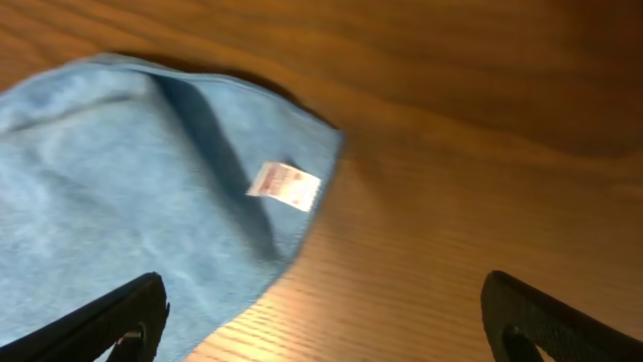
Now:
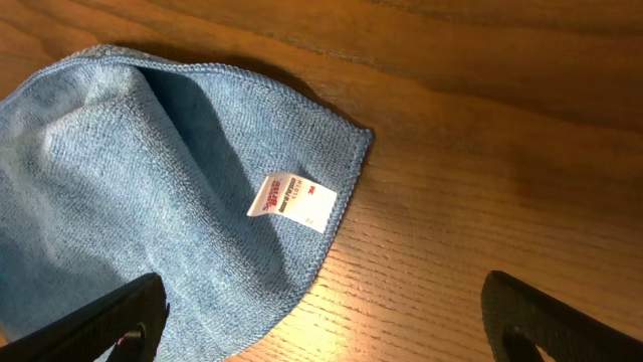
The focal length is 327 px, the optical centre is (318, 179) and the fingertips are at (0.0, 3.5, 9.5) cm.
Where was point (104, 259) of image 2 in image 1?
[98, 248]
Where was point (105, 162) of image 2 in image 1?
[115, 154]
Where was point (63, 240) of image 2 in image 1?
[58, 231]
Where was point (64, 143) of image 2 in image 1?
[73, 137]
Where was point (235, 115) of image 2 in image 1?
[233, 116]
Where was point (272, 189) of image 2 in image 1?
[267, 175]
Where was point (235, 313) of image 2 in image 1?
[232, 281]
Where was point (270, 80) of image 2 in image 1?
[266, 90]
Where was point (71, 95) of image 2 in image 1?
[76, 95]
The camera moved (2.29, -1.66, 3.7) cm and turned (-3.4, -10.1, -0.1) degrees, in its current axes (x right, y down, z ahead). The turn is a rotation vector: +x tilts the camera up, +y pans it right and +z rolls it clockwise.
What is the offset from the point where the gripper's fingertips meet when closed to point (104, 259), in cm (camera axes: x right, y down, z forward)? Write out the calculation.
In image 1: (98, 248)
Lens distortion: small
Without the rotation = (98, 248) rotated by (3.4, 10.1, 0.1) degrees = (175, 222)
Parallax in x = 175 - 104 = 71 px
Pixels from centre = 175 - 318 = -143 px
Depth = (focal length × move right - pixels from centre × move ahead) / parallax = (327 × 2.29 - (-143) × 3.7) / 71 = (748.83 - (-529.1)) / 71 = 1277.93 / 71 = 18.0 cm
Right of the camera ≈ -11.9 cm
Down from the camera ≈ 4.5 cm
From the fingertips = (right, down, depth) - fingertips = (-11.9, 4.5, 18.0) - (0.0, 3.5, 9.5) = (-11.9, 1.0, 8.5) cm
If I closed now, would that point be between the fingertips? no
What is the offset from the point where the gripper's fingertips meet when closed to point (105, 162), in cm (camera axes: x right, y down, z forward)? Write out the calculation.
In image 1: (115, 154)
Lens distortion: small
Without the rotation = (115, 154) rotated by (3.4, 10.1, 0.1) degrees = (187, 137)
Parallax in x = 187 - 105 = 82 px
Pixels from centre = 187 - 318 = -131 px
Depth = (focal length × move right - pixels from centre × move ahead) / parallax = (327 × 2.29 - (-131) × 3.7) / 82 = (748.83 - (-484.7)) / 82 = 1233.53 / 82 = 15.0 cm
Right of the camera = (x - centre x) × depth / focal length = (105 - 318) × 15.0 / 327 = -9.8 cm
Down from the camera = (y - centre y) × depth / focal length = (162 - 179) × 15.0 / 327 = -0.8 cm
From the fingertips = (right, down, depth) - fingertips = (-9.8, -0.8, 15.0) - (0.0, 3.5, 9.5) = (-9.8, -4.3, 5.5) cm
If I closed now, would that point be between the fingertips? no
